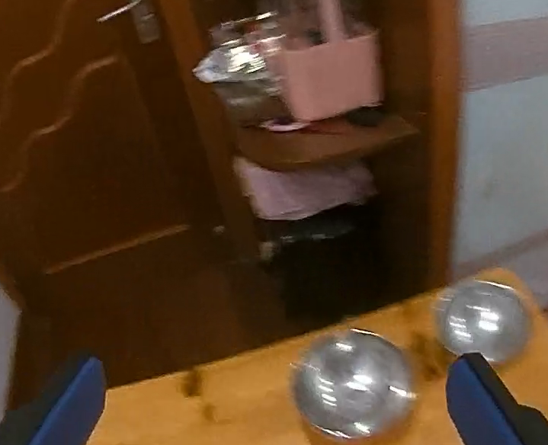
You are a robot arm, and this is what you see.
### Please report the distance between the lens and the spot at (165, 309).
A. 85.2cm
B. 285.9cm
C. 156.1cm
C.

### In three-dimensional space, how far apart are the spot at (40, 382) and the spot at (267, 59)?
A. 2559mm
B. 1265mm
B.

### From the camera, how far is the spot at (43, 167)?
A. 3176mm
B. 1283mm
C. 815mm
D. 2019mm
B.

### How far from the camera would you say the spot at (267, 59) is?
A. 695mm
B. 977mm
B.

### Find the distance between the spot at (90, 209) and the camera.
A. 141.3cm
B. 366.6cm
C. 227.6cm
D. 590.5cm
A.

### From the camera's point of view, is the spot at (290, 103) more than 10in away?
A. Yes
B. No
A.

